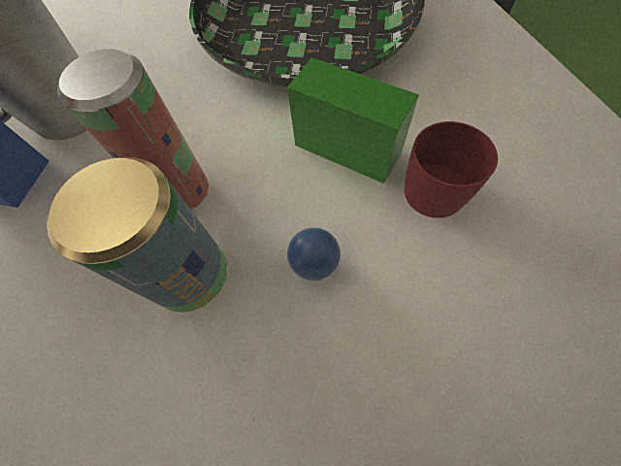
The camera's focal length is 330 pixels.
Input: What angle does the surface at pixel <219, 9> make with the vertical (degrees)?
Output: approx. 59 deg
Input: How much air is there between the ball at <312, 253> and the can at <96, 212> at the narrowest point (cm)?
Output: approx. 5cm
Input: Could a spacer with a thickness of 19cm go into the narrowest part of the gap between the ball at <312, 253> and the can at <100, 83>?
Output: no
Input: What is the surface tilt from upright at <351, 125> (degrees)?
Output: approx. 0 deg
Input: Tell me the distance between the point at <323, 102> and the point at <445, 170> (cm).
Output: approx. 13cm
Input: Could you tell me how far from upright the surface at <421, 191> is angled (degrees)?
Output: approx. 3 deg
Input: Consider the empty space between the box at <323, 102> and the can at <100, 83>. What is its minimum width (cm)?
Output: approx. 9cm
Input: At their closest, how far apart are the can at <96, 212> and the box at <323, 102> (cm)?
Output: approx. 13cm
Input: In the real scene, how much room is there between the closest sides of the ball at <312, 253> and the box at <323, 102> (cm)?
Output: approx. 8cm
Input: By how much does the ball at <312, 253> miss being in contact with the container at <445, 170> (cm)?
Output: approx. 8cm
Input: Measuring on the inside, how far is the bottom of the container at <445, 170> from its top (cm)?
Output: approx. 5cm
